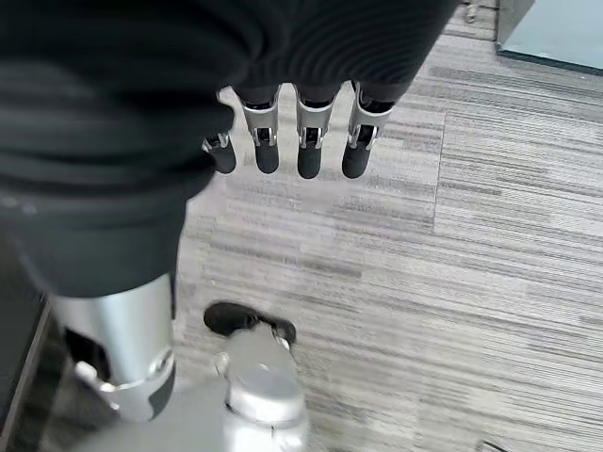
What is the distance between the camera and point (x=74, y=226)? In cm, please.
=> Looks like 5.4 centimeters.
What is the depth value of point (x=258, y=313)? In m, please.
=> About 0.579 meters from the camera.
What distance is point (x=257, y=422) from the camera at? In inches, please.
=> 9.4 inches or so.
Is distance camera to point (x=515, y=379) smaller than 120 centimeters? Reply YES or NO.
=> YES
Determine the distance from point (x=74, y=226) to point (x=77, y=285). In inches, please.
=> They're about 0.5 inches apart.
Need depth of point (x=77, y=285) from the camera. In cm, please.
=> Close to 6.0 centimeters.
